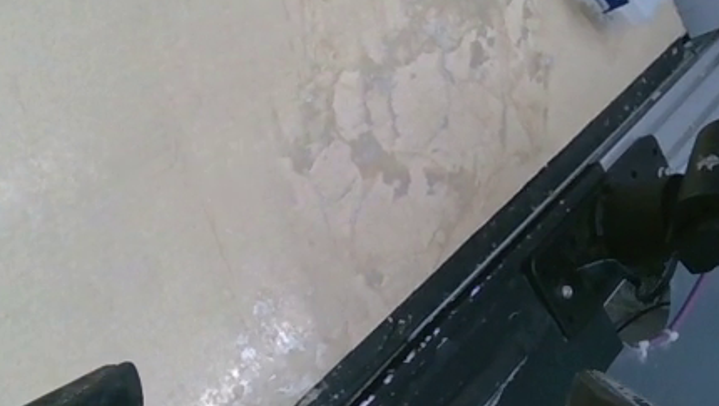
(1) What's nearer the camera in this picture, the point at [59, 59] or the point at [642, 348]?
Solution: the point at [59, 59]
(2) the depth at the point at [507, 296] (inches)?
Solution: 19.0 in
(3) Guess how far the point at [315, 373] is from the lens. Give it in inches.
Solution: 15.5 in
(4) Tell me which of the point at [611, 152] and the point at [141, 351] is more distant from the lens.
Solution: the point at [611, 152]
(5) Estimate depth: the point at [455, 289]. Give it in inches.
Solution: 18.1 in
